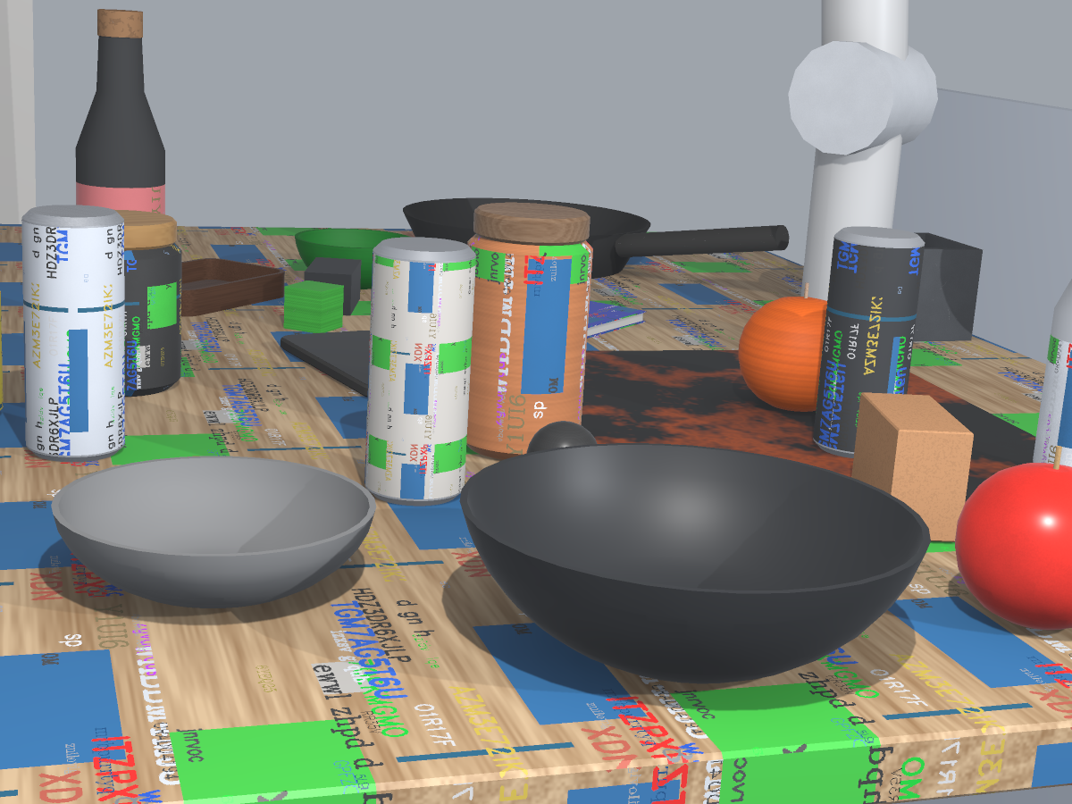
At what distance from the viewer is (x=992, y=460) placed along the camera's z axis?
1.01 metres

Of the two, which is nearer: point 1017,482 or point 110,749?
point 110,749

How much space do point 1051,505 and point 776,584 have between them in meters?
0.12

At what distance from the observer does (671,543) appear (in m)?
0.77

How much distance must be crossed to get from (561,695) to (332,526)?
17.0 cm

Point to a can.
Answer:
(73, 331)

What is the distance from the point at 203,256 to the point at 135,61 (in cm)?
42.8

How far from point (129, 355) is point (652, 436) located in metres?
0.33

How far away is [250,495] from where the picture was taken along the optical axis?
0.80 meters

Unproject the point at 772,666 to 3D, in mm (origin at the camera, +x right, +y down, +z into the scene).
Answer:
(91, 102, 639)

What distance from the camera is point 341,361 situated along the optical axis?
1126 millimetres

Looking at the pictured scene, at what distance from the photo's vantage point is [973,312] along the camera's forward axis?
1363 millimetres

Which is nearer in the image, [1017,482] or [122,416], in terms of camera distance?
[1017,482]

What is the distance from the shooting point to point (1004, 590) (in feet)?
2.37

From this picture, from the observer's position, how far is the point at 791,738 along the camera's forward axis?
623 millimetres

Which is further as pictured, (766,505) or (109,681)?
(766,505)

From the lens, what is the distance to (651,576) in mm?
760

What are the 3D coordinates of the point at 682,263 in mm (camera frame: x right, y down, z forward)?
(146, -138, 1657)
